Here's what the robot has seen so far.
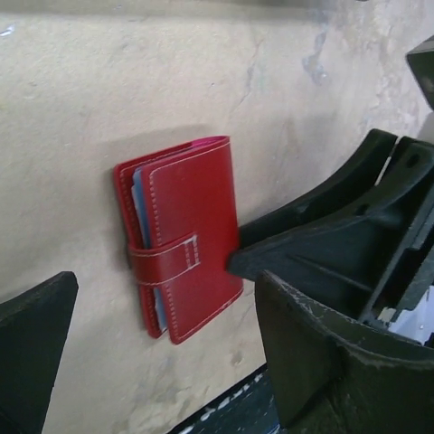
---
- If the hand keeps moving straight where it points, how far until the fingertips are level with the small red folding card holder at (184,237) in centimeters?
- 3.6 cm.
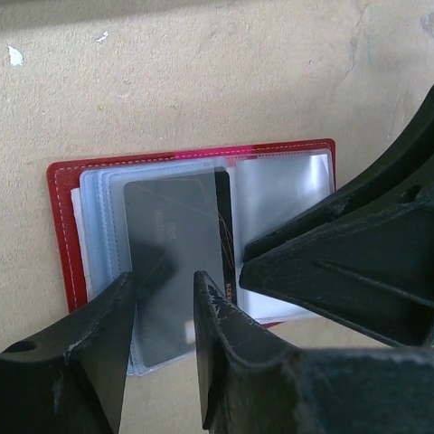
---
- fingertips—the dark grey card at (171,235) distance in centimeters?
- 2.1 cm.
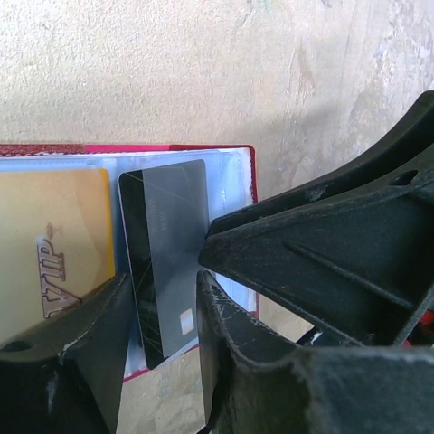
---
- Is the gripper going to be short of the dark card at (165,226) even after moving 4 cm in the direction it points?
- No.
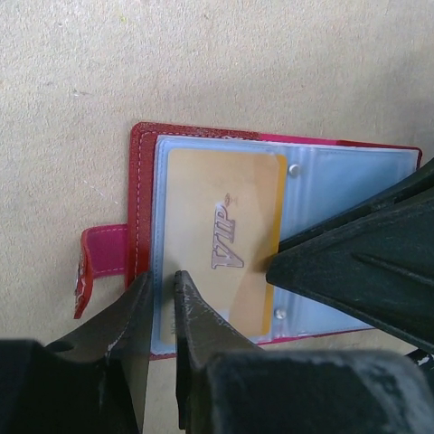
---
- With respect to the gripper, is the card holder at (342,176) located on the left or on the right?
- Right.
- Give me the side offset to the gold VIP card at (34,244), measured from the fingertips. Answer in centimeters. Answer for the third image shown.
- 4.3 cm to the left.
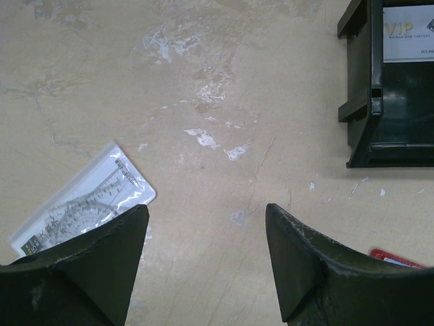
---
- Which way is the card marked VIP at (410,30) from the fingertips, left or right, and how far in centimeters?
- 20.3 cm to the right.
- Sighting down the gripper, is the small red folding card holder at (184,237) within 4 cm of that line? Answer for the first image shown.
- Yes.
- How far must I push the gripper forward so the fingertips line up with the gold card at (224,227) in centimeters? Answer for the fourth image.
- 2.0 cm.
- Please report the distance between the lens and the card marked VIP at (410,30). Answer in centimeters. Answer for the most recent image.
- 26.5 cm.
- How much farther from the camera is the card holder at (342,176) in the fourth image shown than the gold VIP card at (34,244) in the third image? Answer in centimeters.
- 5.2 cm.
